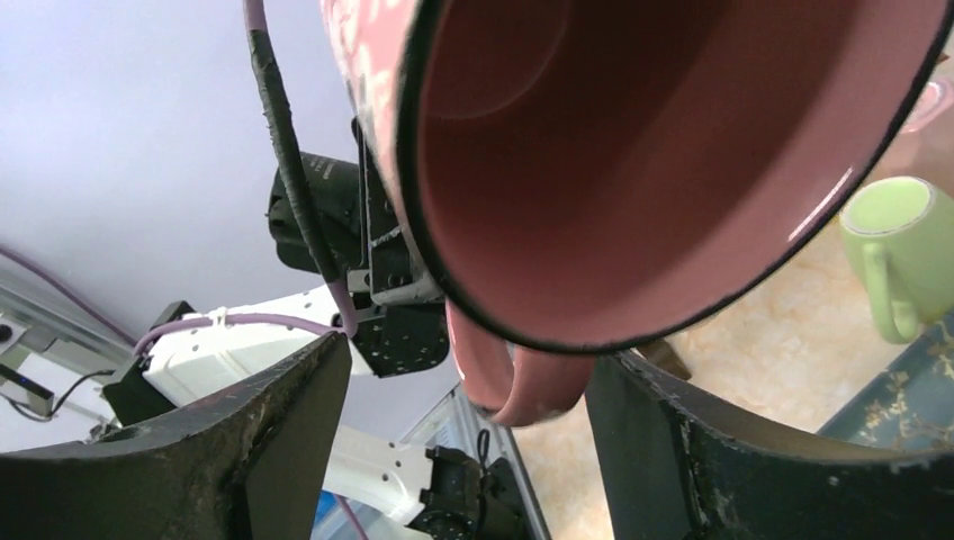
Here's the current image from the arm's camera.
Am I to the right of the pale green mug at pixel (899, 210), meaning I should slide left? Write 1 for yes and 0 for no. 0
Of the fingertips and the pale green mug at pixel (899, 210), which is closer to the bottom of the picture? the fingertips
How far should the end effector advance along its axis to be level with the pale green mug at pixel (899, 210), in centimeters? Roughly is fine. 18 cm
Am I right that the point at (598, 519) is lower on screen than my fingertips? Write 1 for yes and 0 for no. 1
